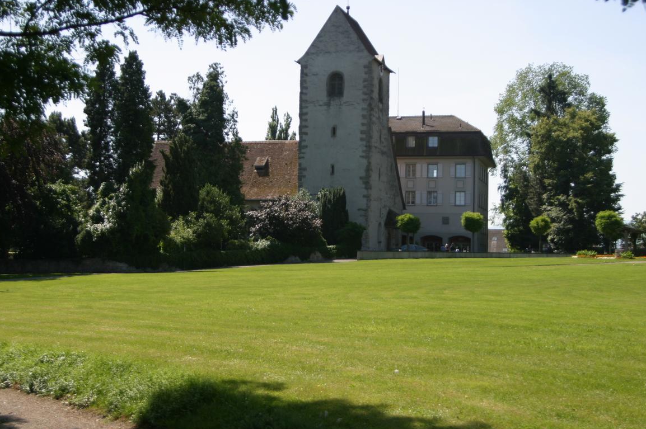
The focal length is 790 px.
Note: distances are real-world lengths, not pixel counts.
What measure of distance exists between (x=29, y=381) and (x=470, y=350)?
563 centimetres

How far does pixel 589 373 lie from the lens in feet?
30.0

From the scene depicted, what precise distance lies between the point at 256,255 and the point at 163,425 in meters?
38.7

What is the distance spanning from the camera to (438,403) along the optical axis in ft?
25.4

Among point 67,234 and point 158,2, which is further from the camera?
point 67,234

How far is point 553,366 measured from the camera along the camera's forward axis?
9.58 meters

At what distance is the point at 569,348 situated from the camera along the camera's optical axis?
10.8 metres

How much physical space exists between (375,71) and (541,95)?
915 inches

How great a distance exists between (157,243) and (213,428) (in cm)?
3285

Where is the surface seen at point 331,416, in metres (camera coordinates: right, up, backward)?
(0.07, -1.85, -7.19)

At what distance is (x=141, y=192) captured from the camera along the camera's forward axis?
3794cm

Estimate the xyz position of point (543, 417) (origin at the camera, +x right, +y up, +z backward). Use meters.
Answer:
(2.05, -1.88, -7.30)

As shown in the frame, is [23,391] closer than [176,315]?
Yes

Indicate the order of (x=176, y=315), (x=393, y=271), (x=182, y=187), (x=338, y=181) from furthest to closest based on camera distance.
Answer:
(x=338, y=181)
(x=182, y=187)
(x=393, y=271)
(x=176, y=315)

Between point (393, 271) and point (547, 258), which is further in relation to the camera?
point (547, 258)

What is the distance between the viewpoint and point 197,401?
776cm

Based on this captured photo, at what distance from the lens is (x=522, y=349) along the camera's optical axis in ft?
35.2

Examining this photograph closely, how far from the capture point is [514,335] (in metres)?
11.9

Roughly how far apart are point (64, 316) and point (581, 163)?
5940cm

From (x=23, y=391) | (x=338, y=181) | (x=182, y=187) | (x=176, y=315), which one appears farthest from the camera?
(x=338, y=181)

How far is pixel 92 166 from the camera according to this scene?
184ft

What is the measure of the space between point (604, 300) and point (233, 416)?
13.3 meters

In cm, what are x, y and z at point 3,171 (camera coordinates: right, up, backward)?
(-1306, 176, -3197)
